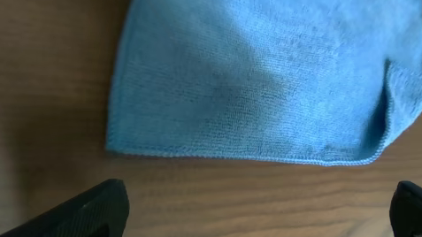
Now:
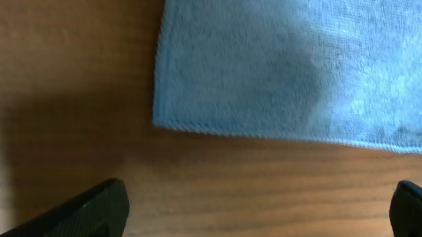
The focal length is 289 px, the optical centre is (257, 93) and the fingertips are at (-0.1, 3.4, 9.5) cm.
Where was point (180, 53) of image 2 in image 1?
[130, 91]
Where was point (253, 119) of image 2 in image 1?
[194, 142]
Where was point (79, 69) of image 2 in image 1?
[47, 103]
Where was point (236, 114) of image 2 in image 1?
[179, 138]
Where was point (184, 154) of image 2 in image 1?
[134, 175]
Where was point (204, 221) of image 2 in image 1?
[156, 234]
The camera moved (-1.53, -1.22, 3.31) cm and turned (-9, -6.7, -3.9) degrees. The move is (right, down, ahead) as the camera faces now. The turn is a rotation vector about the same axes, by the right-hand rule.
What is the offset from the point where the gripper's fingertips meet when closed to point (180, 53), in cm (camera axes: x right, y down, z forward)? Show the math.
Match in image 1: (130, 91)
Lens distortion: small
Without the rotation = (130, 91) rotated by (9, 6.7, 3.9) degrees = (169, 39)
Shift in y = 39 − 53 = -14 px
Pixels from centre = 39 − 93 = -54 px
Depth = (focal length × move down − pixels from centre × move ahead) ÷ shift = (289 × (-1.22) − (-54) × 3.31) ÷ (-14) = (-352.58 − (-178.74)) ÷ (-14) = -173.84 ÷ (-14) = 12.4 cm
Right of the camera = (x − centre x) × depth ÷ focal length = (180 − 257) × 12.4 ÷ 289 = -3.3 cm
Down from the camera = (y − centre y) × depth ÷ focal length = (53 − 93) × 12.4 ÷ 289 = -1.7 cm
From the fingertips = (right, down, depth) − fingertips = (-3.3, -1.7, 12.4) − (-0.1, 3.4, 9.5) = (-3.2, -5.1, 2.9) cm
Between the fingers? no
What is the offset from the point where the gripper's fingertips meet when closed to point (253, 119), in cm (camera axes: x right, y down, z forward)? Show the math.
Match in image 1: (194, 142)
Lens distortion: small
Without the rotation = (194, 142) rotated by (9, 6.7, 3.9) degrees = (228, 93)
Shift in y = 93 − 119 = -26 px
Pixels from centre = 93 − 93 = 0 px
Depth = (focal length × move down − pixels from centre × move ahead) ÷ shift = (289 × (-1.22) − 0 × 3.31) ÷ (-26) = (-352.58 − 0) ÷ (-26) = -352.58 ÷ (-26) = 13.6 cm
Right of the camera = (x − centre x) × depth ÷ focal length = (253 − 257) × 13.6 ÷ 289 = -0.2 cm
Down from the camera = (y − centre y) × depth ÷ focal length = (119 − 93) × 13.6 ÷ 289 = 1.2 cm
From the fingertips = (right, down, depth) − fingertips = (-0.2, 1.2, 13.6) − (-0.1, 3.4, 9.5) = (-0.1, -2.2, 4.1) cm
Between the fingers? no
